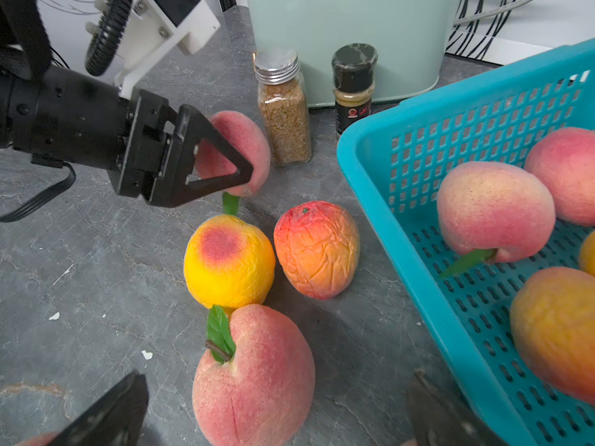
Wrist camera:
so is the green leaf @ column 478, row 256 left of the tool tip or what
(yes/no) no
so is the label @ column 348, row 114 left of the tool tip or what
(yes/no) no
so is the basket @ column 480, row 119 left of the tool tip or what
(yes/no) no
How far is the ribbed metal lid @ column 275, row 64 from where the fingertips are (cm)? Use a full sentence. The Euclidean distance from the gripper fingertips to the ribbed metal lid @ column 275, row 64 is 22.9 centimetres.
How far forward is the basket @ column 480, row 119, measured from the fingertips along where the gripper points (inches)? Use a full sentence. The basket @ column 480, row 119 lies ahead of the gripper tips, along the gripper axis, by 6.2 inches.
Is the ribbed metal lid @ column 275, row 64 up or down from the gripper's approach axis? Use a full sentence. In the gripper's frame, the vertical direction toward the ribbed metal lid @ column 275, row 64 is up.
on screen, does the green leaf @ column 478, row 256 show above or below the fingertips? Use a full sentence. The green leaf @ column 478, row 256 appears above the fingertips in the picture.
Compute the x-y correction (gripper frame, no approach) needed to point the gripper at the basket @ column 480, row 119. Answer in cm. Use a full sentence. In the gripper frame, pointing the fingers straight at the basket @ column 480, row 119 calls for a shift of 16.0 centimetres right and 4.6 centimetres up.
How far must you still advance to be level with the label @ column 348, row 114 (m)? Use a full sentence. To be level with the label @ column 348, row 114, the gripper must still advance 0.227 metres.
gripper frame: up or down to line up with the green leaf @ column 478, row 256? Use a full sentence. For pointing at the green leaf @ column 478, row 256, the required vertical shift in gripper coordinates is down.
